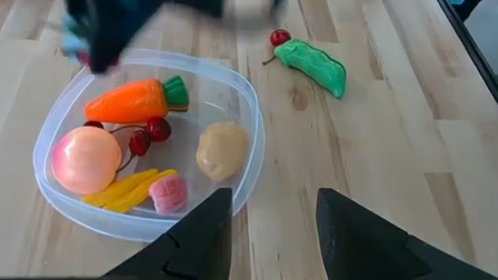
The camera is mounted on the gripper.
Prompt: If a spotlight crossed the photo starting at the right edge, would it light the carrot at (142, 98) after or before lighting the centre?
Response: After.

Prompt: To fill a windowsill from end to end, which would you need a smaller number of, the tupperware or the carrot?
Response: The tupperware.

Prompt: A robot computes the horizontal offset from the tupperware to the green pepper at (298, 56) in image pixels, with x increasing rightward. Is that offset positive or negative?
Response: Positive.

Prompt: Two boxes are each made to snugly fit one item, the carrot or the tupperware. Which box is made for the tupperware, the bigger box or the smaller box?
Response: The bigger box.

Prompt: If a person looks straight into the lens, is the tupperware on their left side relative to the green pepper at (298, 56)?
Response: No.

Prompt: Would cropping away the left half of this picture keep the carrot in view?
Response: No.

